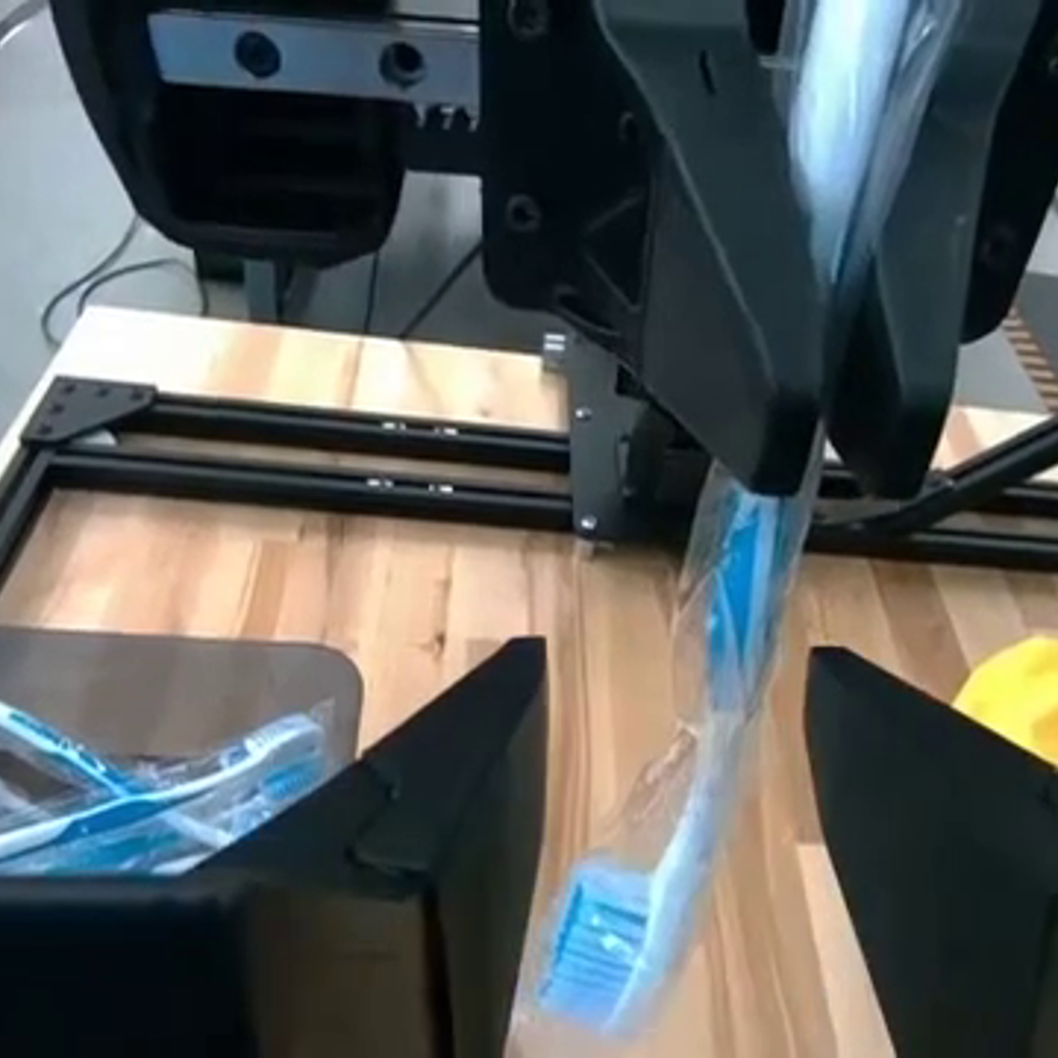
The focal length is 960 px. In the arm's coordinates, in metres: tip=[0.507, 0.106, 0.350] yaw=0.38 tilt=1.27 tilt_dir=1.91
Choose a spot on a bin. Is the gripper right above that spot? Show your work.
Bin: pixel (257, 692)
Where the gripper would land: (687, 703)
Gap right in the picture ≈ -0.130 m
Gap up in the picture ≈ 0.207 m
Picture right, in the arm's axes = (cos(yaw), sin(yaw)) = (cos(0.38), sin(0.38)) = (0.929, 0.371)
Picture up, in the arm's axes = (-sin(yaw), cos(yaw)) = (-0.371, 0.929)
Move = gap right · picture right + gap up · picture up = -0.130 · (0.929, 0.371) + 0.207 · (-0.371, 0.929) = (-0.198, 0.144) m
Target = tip + move = (0.507, 0.106) + (-0.198, 0.144) = (0.309, 0.250) m
Length of the move = √((-0.198)² + 0.144²) = 0.245 m
Lined up (within 0.02 m)? 0.245 ≥ 0.02, so no
